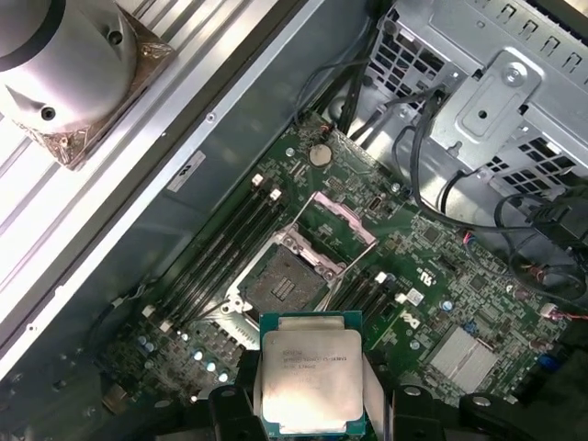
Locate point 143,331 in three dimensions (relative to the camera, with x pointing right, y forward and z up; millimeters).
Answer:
(-132, 324, -95)

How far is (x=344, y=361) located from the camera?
0.155m

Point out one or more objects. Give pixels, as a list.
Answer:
- cpu cover [347, 215]

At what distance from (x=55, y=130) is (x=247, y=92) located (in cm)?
25.2

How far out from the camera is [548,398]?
287 mm

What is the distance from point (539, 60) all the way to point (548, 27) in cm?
2.5

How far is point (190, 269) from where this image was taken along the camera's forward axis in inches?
12.88

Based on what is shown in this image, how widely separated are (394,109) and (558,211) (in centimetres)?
16.5

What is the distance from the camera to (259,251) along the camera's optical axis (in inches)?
12.88

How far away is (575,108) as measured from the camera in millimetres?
249

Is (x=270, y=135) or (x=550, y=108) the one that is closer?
(x=550, y=108)

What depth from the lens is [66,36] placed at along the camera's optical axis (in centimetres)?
27.6

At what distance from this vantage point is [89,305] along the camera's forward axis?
0.244 meters

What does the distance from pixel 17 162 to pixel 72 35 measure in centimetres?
16.0

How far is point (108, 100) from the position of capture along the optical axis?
344 mm

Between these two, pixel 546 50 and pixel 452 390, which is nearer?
pixel 546 50

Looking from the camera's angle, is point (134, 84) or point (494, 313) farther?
point (134, 84)

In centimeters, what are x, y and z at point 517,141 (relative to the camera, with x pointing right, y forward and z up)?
(17.3, 27.6, 6.4)
